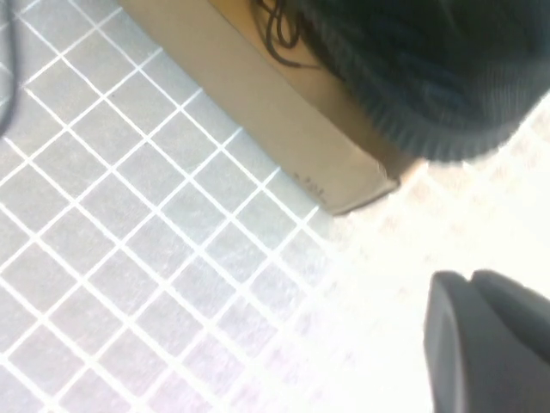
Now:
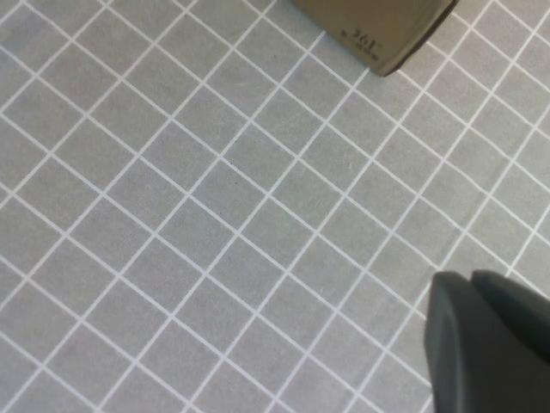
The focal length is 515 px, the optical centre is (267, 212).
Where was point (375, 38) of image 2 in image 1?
[322, 188]
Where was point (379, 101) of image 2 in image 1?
[325, 238]
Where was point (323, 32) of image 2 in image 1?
[278, 168]
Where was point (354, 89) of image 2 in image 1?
[303, 226]
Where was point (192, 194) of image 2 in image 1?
[132, 323]
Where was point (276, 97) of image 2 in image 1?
[226, 229]
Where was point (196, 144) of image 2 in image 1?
[143, 272]
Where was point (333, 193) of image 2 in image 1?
[272, 328]
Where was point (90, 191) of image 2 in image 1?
[31, 317]
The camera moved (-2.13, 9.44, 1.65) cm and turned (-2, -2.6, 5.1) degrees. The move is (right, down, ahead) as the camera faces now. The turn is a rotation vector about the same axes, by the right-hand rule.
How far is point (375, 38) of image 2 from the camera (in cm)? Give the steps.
Same point in image 1: (322, 188)
Lens distortion: small
Corrected for the turn = (322, 188) rotated by (2, 2.6, -5.1) degrees = (343, 164)
Shift in y = 164 - 38 = 126 px
Pixels from centre = 164 - 212 = -48 px
Depth = (focal length * move down - pixels from centre * move ahead) / shift = (515 * 9.44 - (-48) * 1.65) / 126 = (4861.6 - (-79.2)) / 126 = 4940.8 / 126 = 39.2 cm
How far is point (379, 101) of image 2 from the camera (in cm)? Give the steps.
Same point in image 1: (325, 238)
Lens distortion: small
Corrected for the turn = (325, 238) rotated by (2, 2.6, -5.1) degrees = (350, 214)
Shift in y = 214 - 101 = 113 px
Pixels from centre = 214 - 212 = 2 px
Depth = (focal length * move down - pixels from centre * move ahead) / shift = (515 * 9.44 - 2 * 1.65) / 113 = (4861.6 - 3.3) / 113 = 4858.3 / 113 = 43.0 cm
